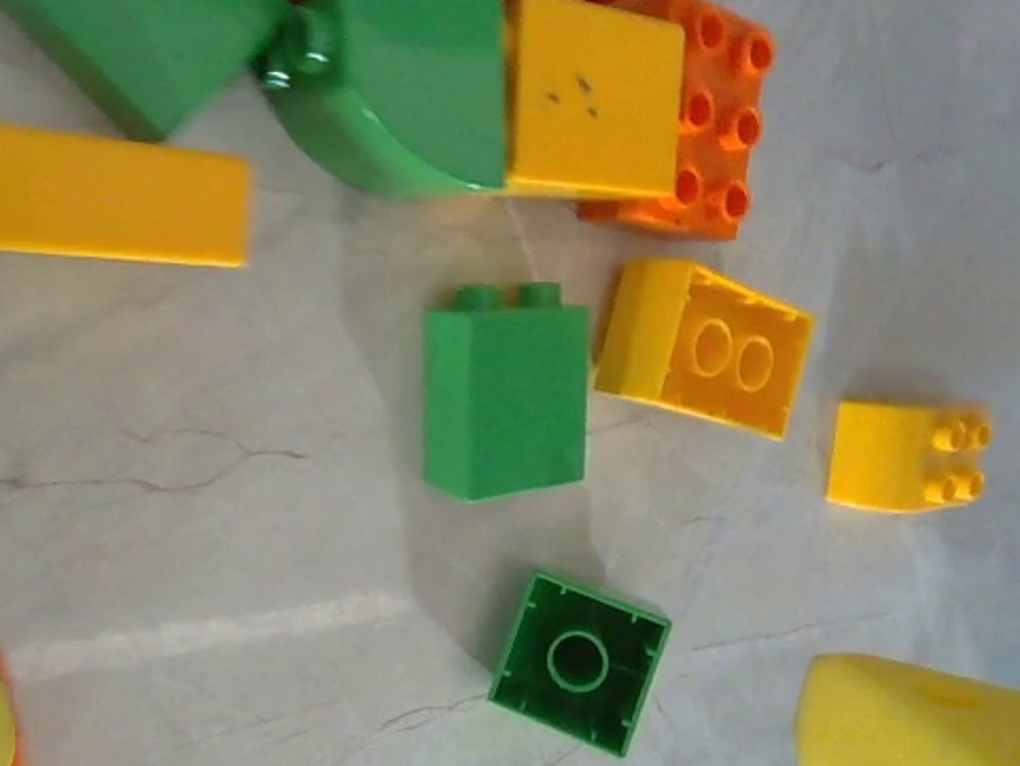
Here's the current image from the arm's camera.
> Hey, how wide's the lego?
3.5 centimeters
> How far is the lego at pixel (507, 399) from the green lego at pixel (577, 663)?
6.4 centimeters
